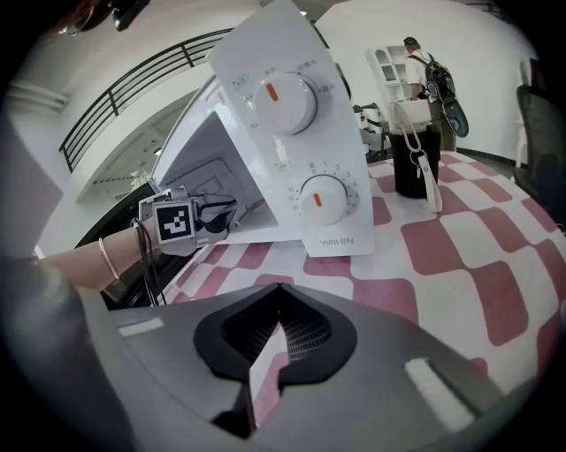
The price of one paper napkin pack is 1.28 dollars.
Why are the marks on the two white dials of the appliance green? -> The marks on the two dials are orange, not green.
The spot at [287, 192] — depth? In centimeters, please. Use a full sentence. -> Looking through the camera, the spot at [287, 192] is about 12.2 centimetres away.
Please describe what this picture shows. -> A white microwave with two dials stands on a pink and white checkered surface, with a gripper in the foreground, another device held at the left, and a person wearing a backpack in the background.
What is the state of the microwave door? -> It is open.
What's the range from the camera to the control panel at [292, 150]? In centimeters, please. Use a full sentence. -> The control panel at [292, 150] appears at a camera distance of 9.5 centimetres.
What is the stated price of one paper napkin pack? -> The stated price of one paper napkin pack is 1.28 dollars.
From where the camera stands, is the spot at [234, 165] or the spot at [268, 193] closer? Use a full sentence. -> Depth-wise, of the spot at [234, 165] and the spot at [268, 193], the nearer is the spot at [268, 193].
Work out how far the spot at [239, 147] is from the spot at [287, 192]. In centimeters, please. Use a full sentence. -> The distance from the spot at [239, 147] to the spot at [287, 192] is 8.0 centimetres.
